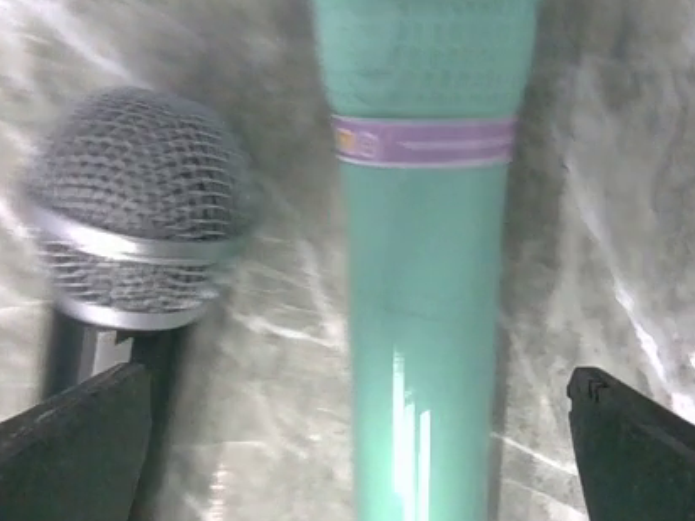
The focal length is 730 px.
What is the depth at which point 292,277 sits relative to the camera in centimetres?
19.2

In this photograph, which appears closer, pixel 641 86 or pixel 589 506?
pixel 589 506

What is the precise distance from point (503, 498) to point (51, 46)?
167 millimetres

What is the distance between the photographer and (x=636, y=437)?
0.10 m

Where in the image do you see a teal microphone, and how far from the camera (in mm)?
(424, 307), 154 mm

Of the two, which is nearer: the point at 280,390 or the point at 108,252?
the point at 108,252

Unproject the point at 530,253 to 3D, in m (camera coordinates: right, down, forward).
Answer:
(0.044, -0.002, 0.176)

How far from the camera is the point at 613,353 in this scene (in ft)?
0.58

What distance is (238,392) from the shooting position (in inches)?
8.04

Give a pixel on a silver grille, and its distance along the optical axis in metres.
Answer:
[137, 206], 0.145 metres

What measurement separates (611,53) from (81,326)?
13.1 cm

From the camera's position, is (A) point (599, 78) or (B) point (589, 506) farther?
(A) point (599, 78)

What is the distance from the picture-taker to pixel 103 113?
154 millimetres

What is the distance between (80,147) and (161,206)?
0.02 meters

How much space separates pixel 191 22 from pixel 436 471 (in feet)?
0.40

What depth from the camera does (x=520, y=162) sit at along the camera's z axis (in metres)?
0.17

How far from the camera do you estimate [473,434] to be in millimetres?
167

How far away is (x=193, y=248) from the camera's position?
15.0 cm

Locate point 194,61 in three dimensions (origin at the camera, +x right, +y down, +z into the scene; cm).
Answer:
(-3.8, -4.9, 18.5)
